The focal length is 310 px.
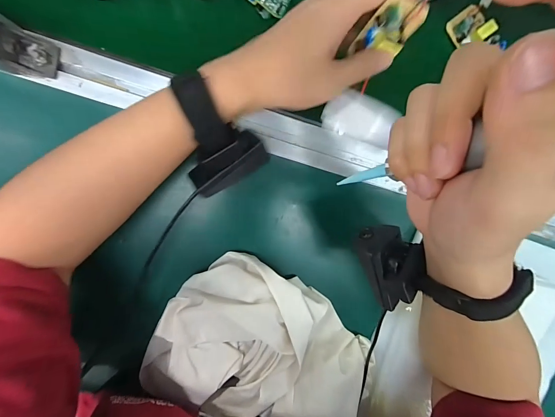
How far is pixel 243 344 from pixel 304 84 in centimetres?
24.1

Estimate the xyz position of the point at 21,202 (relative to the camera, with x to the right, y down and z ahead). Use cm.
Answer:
(-17.8, -0.4, 20.8)

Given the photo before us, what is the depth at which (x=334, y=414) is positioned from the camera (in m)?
0.301

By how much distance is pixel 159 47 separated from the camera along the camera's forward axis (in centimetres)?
31.8

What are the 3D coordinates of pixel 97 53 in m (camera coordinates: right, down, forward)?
(-0.165, -0.141, 0.282)

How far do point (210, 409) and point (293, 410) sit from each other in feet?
0.292

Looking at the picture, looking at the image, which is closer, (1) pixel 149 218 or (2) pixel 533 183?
(2) pixel 533 183

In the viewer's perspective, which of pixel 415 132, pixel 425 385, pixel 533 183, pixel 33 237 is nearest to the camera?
pixel 533 183

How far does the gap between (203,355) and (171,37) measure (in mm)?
317

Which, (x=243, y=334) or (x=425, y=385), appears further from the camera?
(x=425, y=385)

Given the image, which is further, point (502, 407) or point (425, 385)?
point (425, 385)

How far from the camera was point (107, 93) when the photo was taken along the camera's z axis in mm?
291

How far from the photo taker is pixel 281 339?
287 mm

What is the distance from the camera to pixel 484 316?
19.1 centimetres

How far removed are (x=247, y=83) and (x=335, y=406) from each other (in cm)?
30.6

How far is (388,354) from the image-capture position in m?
0.350

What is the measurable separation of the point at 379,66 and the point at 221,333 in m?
0.271

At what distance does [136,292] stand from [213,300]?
97 mm

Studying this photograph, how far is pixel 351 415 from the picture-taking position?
30.9 cm

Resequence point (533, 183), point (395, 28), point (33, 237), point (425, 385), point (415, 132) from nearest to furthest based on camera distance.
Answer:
point (533, 183) → point (415, 132) → point (33, 237) → point (395, 28) → point (425, 385)

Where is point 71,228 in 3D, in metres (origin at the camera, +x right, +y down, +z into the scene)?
(-0.156, 0.015, 0.228)

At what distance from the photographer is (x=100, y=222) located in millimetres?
245

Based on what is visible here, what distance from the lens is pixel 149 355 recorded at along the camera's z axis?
1.021 ft
